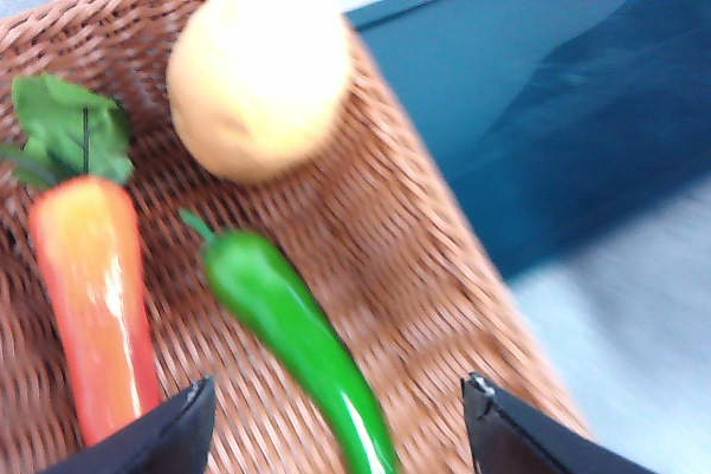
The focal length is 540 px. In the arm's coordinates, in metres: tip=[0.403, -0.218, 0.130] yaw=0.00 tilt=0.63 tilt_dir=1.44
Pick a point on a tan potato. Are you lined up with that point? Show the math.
Tan potato: at (259, 84)
Going straight down, the gripper lands at: (322, 407)
Error right in the image ≈ -0.026 m
Error up in the image ≈ 0.109 m
Image right, in the arm's axes = (cos(yaw), sin(yaw)) = (cos(0.00), sin(0.00)) = (1.000, 0.000)
Image up, in the arm's axes = (-sin(yaw), cos(yaw)) = (0.000, 1.000)
Move = error right × image right + error up × image up = -0.026 × (1.000, 0.000) + 0.109 × (0.000, 1.000) = (-0.026, 0.109) m
Target = tip + move = (0.403, -0.218) + (-0.026, 0.109) = (0.377, -0.109) m
Distance to move = √((-0.026)² + 0.109²) = 0.112 m
Lined up (within 0.02 m)? 0.112 ≥ 0.02, so no
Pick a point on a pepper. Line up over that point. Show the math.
Pepper: at (310, 344)
Going straight down, the gripper lands at: (322, 407)
Error right in the image ≈ -0.006 m
Error up in the image ≈ 0.024 m
Image right, in the arm's axes = (cos(yaw), sin(yaw)) = (cos(0.00), sin(0.00)) = (1.000, 0.000)
Image up, in the arm's axes = (-sin(yaw), cos(yaw)) = (0.000, 1.000)
Move = error right × image right + error up × image up = -0.006 × (1.000, 0.000) + 0.024 × (0.000, 1.000) = (-0.006, 0.024) m
Target = tip + move = (0.403, -0.218) + (-0.006, 0.024) = (0.397, -0.194) m
Distance to move = √((-0.006)² + 0.024²) = 0.025 m
Lined up to begin with (within 0.02 m)? 0.025 ≥ 0.02, so no
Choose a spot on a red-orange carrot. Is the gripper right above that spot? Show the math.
Red-orange carrot: at (91, 303)
Going straight down, the gripper lands at: (322, 407)
Error right in the image ≈ -0.087 m
Error up in the image ≈ 0.038 m
Image right, in the arm's axes = (cos(yaw), sin(yaw)) = (cos(0.00), sin(0.00)) = (1.000, 0.000)
Image up, in the arm's axes = (-sin(yaw), cos(yaw)) = (0.000, 1.000)
Move = error right × image right + error up × image up = -0.087 × (1.000, 0.000) + 0.038 × (0.000, 1.000) = (-0.087, 0.038) m
Target = tip + move = (0.403, -0.218) + (-0.087, 0.038) = (0.316, -0.180) m
Distance to move = √((-0.087)² + 0.038²) = 0.095 m
Lined up (within 0.02 m)? 0.095 ≥ 0.02, so no
